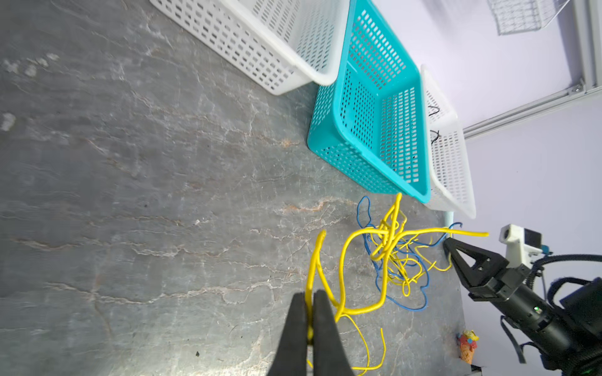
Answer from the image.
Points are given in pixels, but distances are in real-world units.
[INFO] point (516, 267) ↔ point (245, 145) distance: 0.455 meters
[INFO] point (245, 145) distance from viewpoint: 0.296 meters
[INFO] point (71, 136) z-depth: 0.190 meters
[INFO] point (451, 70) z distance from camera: 0.636 meters
